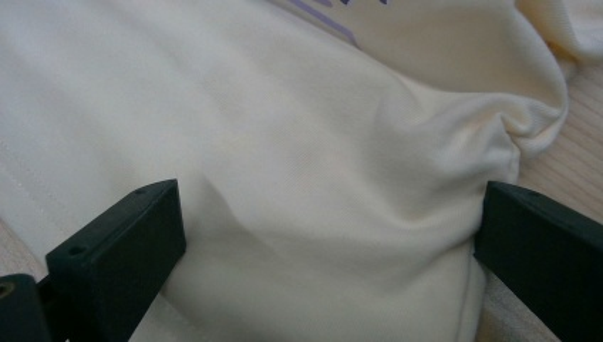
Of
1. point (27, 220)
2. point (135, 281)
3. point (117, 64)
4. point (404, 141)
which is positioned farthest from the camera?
point (117, 64)

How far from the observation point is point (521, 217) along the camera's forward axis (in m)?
0.072

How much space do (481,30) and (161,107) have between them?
0.121 m

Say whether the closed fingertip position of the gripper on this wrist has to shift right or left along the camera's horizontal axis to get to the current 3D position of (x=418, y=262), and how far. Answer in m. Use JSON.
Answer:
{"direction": "right", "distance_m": 0.024}

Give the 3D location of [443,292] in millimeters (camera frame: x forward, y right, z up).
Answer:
(83, 38, -33)

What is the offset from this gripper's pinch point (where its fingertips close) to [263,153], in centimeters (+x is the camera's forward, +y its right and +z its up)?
(-0.7, -2.1, 1.2)

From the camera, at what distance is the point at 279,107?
0.376ft

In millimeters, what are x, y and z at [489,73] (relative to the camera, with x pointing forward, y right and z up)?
(102, 63, 32)

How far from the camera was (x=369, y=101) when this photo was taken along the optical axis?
10.6 cm

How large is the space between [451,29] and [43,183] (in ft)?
0.539

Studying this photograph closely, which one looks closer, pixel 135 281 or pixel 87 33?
pixel 135 281

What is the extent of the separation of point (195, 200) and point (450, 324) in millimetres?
81

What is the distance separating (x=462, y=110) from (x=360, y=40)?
0.160 feet

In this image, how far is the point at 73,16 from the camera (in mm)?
165

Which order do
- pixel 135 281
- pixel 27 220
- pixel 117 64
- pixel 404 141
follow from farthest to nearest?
pixel 117 64, pixel 27 220, pixel 404 141, pixel 135 281

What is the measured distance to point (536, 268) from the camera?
2.71 inches

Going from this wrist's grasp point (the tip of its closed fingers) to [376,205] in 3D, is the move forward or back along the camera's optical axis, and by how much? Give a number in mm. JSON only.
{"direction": "back", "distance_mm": 19}

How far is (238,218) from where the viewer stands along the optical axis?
9.4 cm

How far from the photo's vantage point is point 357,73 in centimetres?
10.9

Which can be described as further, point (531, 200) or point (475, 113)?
point (475, 113)

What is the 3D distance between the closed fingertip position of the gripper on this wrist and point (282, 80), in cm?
4.6

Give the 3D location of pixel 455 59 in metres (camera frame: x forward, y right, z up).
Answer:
(0.106, 0.053, 0.038)

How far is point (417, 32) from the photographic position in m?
0.111

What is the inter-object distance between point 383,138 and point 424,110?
17 mm

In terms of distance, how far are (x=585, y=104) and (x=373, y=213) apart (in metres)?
0.095

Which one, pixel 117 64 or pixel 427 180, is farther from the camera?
pixel 117 64

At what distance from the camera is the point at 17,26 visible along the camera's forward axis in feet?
0.540
